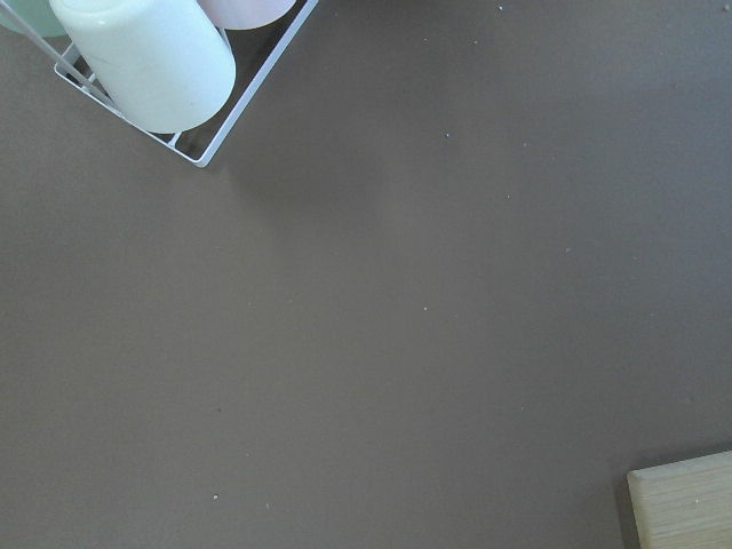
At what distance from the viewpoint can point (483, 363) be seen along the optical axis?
394mm

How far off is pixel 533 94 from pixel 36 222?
1.266 ft

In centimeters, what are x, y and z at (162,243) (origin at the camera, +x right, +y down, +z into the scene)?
(-15.1, -2.6, 39.4)

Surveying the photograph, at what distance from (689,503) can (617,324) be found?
0.14 metres

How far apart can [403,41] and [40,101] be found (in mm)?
278

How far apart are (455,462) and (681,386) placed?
178 millimetres

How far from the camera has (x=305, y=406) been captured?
389 mm

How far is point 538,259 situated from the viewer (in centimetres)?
40.0

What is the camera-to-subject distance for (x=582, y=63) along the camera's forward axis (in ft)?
1.35

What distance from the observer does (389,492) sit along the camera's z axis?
0.39 metres

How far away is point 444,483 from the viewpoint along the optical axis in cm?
38.7

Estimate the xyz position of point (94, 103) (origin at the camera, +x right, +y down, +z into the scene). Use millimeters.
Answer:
(-205, -131, 400)

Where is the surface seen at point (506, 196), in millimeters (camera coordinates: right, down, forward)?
(105, -62, 402)

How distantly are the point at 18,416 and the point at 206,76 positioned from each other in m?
0.28

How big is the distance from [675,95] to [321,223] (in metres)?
0.29

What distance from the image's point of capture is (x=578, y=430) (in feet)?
1.29

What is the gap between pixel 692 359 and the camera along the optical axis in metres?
0.40

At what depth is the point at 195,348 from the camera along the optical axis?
0.39 m
